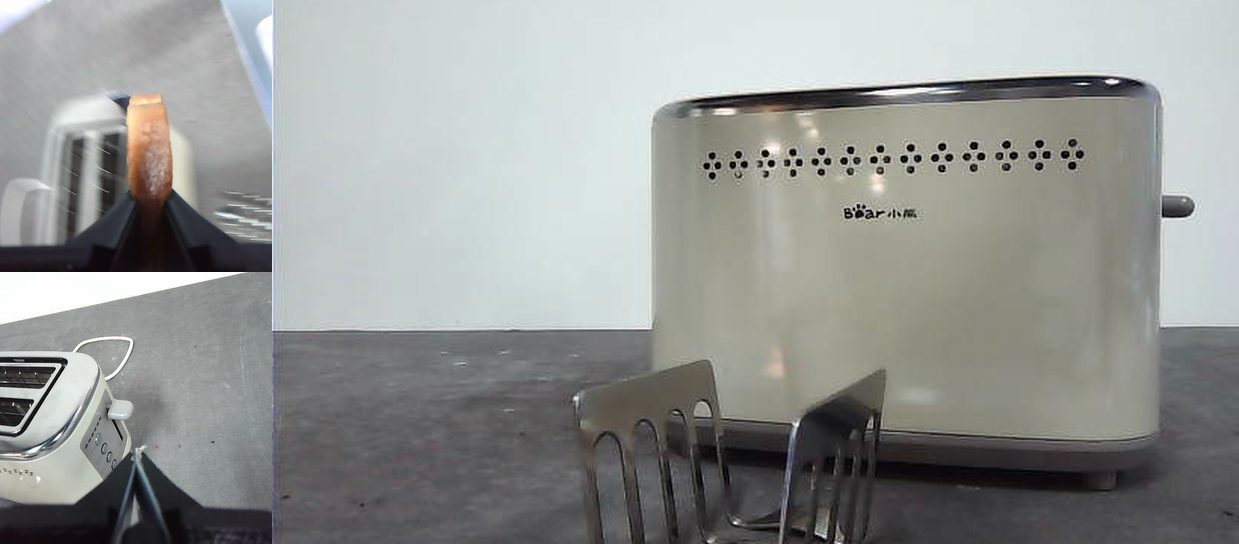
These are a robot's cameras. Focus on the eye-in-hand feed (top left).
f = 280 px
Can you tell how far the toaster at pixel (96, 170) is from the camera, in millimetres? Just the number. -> 370
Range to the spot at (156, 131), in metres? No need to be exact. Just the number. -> 0.11
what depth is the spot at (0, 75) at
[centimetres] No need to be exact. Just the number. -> 83
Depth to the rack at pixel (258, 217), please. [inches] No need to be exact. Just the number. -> 16
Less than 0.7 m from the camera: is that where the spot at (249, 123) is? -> yes
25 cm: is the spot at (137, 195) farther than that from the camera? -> no
